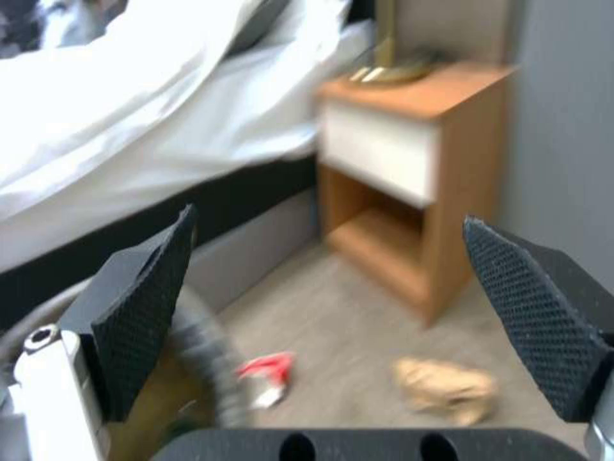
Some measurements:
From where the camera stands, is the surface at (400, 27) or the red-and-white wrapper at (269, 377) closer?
The red-and-white wrapper at (269, 377)

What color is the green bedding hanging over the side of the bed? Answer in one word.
White

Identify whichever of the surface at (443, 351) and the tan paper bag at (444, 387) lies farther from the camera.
The surface at (443, 351)

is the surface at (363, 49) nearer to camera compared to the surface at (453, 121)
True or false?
False

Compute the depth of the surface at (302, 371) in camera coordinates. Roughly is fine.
779 mm

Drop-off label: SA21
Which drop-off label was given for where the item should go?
The drop-off label given is SA21.

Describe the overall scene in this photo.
A gripper with two dark textured fingers is held over a bedroom floor, with a bed draped in white bedding on the left and a bedside cabinet near the corner. A couple of crumpled pieces of litter lie on the floor, and a rounded container sits at the lower left. The background is rather blurry.

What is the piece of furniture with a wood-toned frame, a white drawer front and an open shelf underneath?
A nightstand

